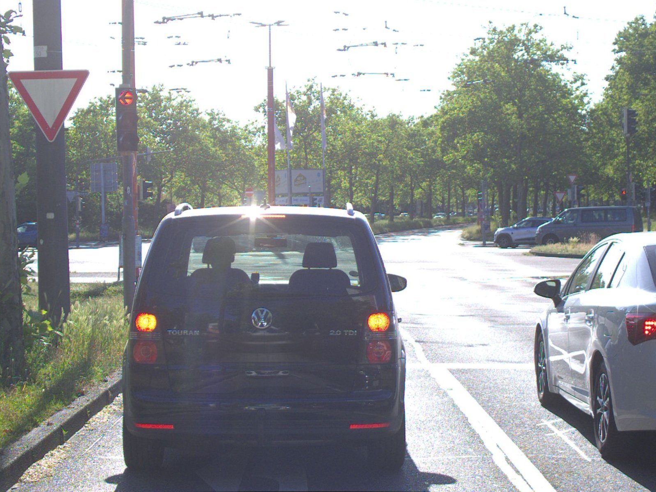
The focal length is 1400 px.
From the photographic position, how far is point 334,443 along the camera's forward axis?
796 cm

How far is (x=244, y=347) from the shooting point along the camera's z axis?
318 inches

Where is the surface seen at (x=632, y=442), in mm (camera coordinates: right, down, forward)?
(1896, 1212, 8770)

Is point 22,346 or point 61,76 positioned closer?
point 22,346

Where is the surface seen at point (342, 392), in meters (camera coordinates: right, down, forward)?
(0.08, 0.83, 8.02)

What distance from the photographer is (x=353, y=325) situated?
7.99 metres

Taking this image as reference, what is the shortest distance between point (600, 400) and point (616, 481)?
3.66 ft

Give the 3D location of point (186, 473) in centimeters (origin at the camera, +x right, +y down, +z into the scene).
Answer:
(-83, 133, 828)

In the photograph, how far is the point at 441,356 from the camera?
16.1 m

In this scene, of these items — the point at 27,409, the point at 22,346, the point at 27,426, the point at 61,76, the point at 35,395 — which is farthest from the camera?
the point at 61,76

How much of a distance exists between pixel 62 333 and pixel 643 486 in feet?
20.4

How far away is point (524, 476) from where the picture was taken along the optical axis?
8512 millimetres

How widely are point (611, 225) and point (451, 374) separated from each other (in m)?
50.3

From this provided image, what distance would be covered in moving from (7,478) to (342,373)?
1.95 meters

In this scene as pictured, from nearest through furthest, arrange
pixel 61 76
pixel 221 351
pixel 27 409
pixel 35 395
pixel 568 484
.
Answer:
pixel 221 351
pixel 568 484
pixel 27 409
pixel 35 395
pixel 61 76

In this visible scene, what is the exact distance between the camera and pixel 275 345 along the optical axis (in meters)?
8.02

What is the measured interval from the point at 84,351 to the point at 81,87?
9.45 ft

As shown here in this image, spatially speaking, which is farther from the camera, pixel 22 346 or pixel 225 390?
pixel 22 346

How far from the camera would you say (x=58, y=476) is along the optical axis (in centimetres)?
844

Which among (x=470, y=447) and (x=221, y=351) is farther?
(x=470, y=447)

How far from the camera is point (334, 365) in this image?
8.02 meters

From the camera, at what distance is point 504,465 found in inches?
350

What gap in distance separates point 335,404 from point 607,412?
7.82ft
